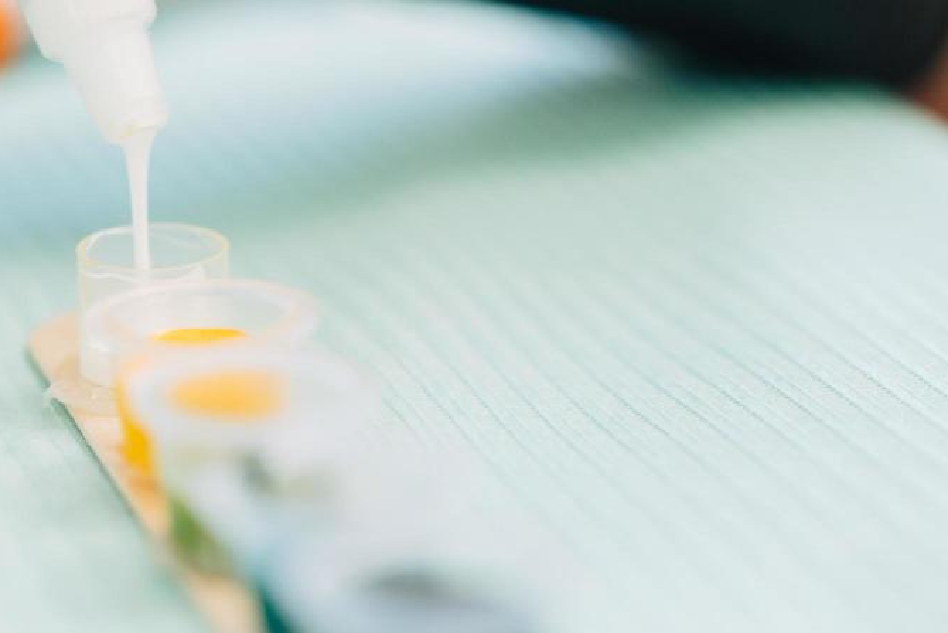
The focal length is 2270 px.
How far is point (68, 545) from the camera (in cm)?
16.7
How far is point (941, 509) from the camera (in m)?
0.17
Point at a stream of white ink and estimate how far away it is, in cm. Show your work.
Position in the image: (139, 194)
Edges: (137, 133), (140, 271)
Size in the image = sqrt((140 - 137)^2 + (271 - 133)^2) = 138 px
Real size: about 1.2 cm
Distance = focal length * real size / size in the image = 2270 * 1.2 / 138 = 19.7 cm
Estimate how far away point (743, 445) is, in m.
0.18
